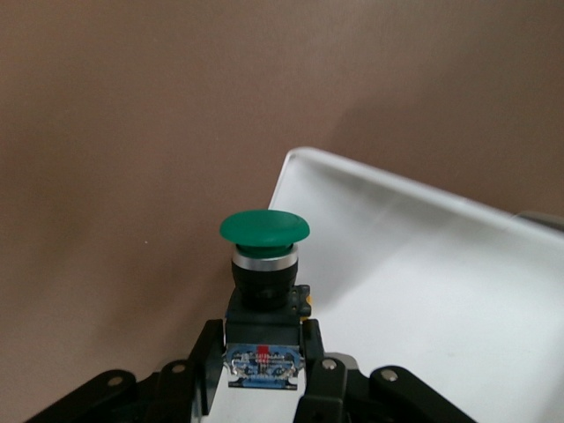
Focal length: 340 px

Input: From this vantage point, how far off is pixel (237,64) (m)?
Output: 0.254
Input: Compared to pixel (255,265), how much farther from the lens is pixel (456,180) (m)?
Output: 0.129
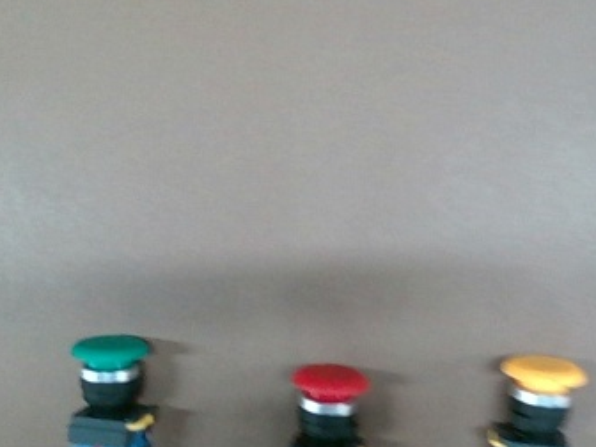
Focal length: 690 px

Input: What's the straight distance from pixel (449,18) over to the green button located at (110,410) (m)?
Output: 0.265
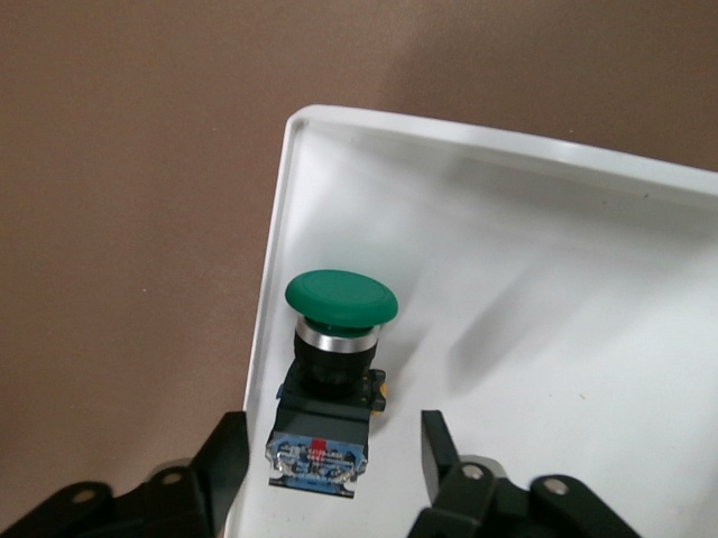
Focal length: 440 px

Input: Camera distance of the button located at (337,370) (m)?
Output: 0.152
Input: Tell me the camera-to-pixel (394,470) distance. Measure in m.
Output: 0.234
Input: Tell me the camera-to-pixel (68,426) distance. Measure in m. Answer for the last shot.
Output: 0.284
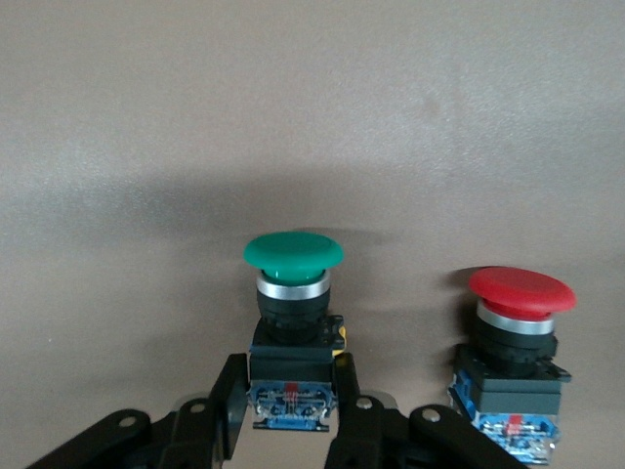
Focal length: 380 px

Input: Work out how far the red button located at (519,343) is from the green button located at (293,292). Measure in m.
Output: 0.090
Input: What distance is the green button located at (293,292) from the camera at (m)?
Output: 0.138
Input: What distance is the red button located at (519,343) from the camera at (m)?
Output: 0.146
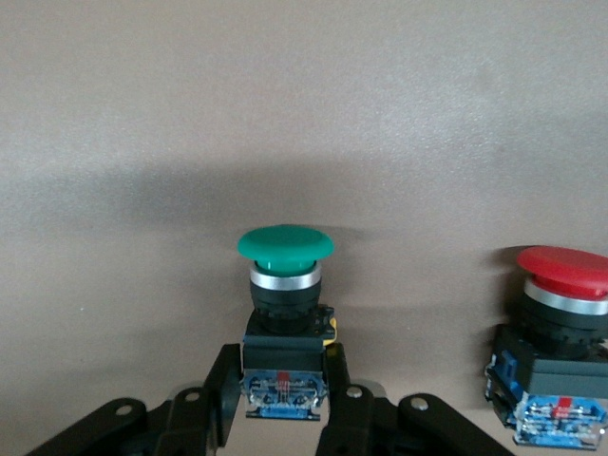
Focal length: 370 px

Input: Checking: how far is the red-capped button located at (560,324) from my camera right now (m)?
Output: 0.139
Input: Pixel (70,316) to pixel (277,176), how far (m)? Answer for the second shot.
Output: 0.141
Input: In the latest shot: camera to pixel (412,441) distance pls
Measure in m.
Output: 0.102
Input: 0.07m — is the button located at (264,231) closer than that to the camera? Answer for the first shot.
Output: No.
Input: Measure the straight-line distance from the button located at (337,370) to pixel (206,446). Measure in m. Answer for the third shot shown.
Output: 0.048
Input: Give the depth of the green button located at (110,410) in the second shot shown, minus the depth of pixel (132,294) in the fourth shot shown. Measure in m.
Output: 0.189
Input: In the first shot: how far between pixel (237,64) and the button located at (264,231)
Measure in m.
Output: 0.168
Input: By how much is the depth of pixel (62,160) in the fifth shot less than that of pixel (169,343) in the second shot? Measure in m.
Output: 0.217
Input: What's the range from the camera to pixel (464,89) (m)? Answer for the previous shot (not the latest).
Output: 0.155
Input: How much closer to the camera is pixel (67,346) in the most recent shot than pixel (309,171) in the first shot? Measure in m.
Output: 0.084
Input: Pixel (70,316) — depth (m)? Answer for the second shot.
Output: 0.395
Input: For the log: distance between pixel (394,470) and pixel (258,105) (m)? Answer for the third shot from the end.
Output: 0.207
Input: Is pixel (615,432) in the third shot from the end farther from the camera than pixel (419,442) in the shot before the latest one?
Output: Yes.
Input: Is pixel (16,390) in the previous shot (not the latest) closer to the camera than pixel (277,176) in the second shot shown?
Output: Yes.
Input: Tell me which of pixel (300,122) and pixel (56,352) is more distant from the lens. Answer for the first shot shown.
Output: pixel (56,352)
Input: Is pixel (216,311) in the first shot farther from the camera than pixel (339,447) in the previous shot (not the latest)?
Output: Yes.
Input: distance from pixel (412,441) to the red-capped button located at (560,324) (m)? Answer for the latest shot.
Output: 0.080
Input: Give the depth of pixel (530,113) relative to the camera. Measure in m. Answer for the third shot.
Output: 0.222
